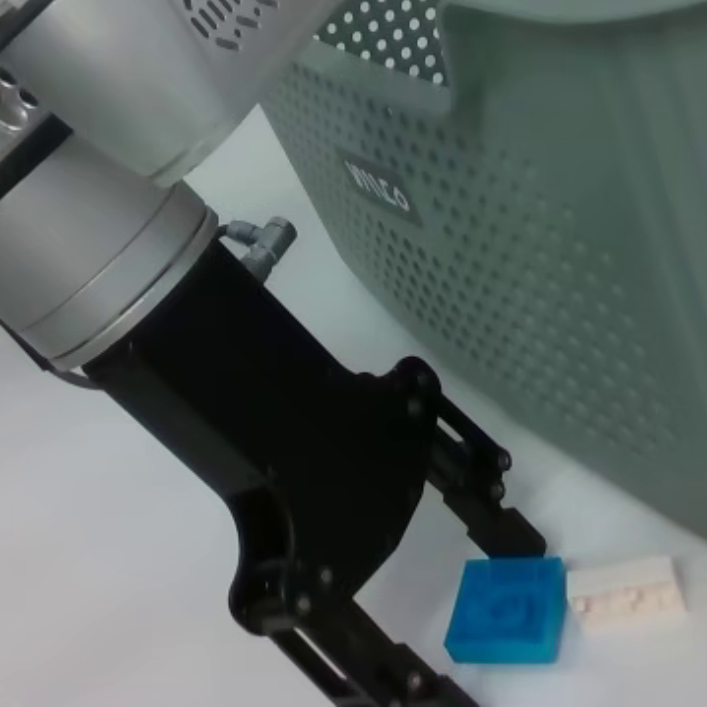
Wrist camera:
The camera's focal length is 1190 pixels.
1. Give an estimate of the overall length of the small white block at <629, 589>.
3.3 centimetres
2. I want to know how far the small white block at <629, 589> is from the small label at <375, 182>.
15.1 centimetres
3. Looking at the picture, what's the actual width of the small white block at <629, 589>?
1.6 centimetres
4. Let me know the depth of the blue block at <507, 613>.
35.6 centimetres
